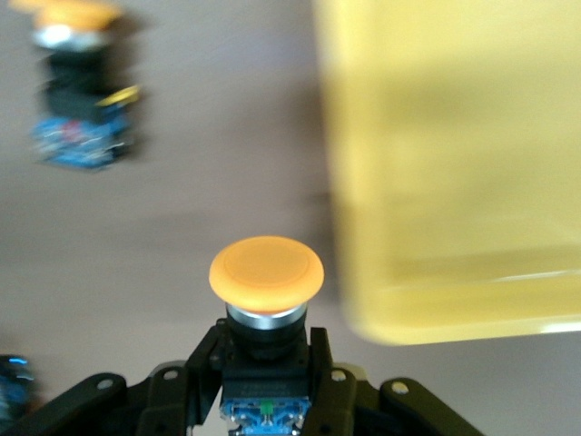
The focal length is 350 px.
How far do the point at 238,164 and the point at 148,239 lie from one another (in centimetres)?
8.2

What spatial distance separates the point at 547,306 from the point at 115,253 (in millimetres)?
293

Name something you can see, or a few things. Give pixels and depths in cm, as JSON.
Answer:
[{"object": "yellow button", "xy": [266, 272], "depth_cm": 12.1}]

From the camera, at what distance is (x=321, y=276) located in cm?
12.4

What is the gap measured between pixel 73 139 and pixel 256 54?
0.360 ft

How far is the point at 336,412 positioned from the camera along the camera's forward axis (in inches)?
3.64

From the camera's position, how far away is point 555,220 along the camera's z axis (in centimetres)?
22.2

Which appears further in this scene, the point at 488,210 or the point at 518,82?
the point at 488,210

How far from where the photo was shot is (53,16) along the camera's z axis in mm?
165

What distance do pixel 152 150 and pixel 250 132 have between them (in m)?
0.060

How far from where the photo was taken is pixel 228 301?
0.118 m

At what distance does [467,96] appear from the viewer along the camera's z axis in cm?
19.0

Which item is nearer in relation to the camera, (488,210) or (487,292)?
(488,210)

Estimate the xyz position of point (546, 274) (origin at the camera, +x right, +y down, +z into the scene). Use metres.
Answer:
(0.176, 0.038, 0.241)

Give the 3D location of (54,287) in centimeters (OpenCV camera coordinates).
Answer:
(-17.3, 5.0, 25.4)

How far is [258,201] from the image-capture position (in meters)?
0.220

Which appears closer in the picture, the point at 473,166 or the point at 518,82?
the point at 518,82

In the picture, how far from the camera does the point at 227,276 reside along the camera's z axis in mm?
120
